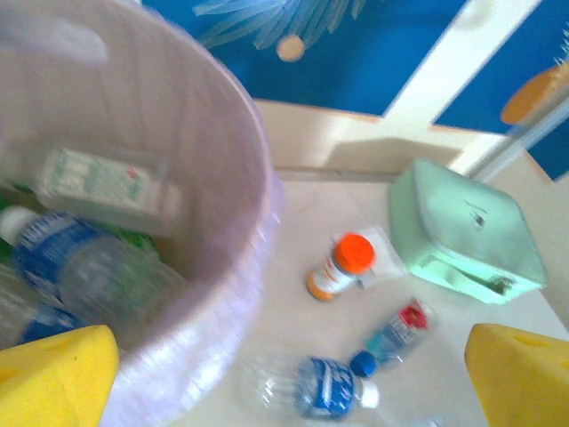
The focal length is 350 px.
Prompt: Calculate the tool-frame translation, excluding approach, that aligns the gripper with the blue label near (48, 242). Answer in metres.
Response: Left by 0.172 metres, then down by 0.055 metres.

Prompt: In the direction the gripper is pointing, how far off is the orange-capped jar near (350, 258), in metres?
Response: 0.297 metres.

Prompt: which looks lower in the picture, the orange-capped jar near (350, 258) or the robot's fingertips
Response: The robot's fingertips.

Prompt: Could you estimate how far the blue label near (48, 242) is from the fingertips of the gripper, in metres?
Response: 0.231 metres.

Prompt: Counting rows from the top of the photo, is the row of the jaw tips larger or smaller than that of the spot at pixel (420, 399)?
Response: Smaller.

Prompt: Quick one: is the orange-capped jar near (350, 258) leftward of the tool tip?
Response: No.

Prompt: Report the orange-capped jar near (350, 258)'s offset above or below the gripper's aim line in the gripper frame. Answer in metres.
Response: Down by 0.166 metres.

